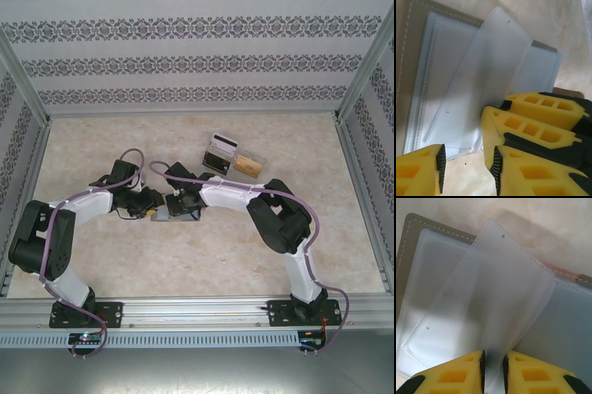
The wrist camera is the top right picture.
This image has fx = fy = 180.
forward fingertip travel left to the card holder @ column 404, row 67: 2.2 cm.
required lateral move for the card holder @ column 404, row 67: Left.
